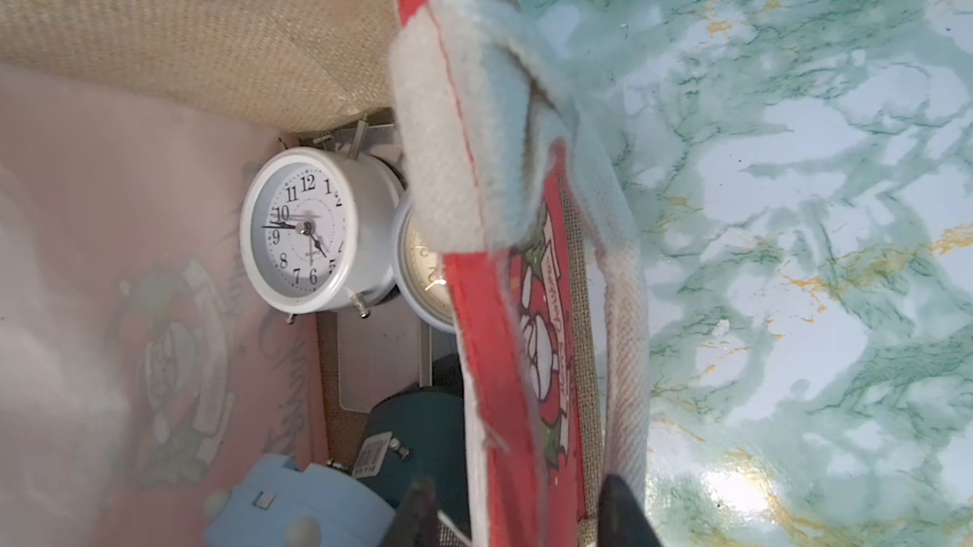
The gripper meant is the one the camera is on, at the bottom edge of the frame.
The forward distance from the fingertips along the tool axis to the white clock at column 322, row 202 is 19.2 centimetres.
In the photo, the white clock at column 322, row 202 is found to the left of the gripper.
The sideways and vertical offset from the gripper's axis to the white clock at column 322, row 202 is 9.5 centimetres left and 3.4 centimetres down.
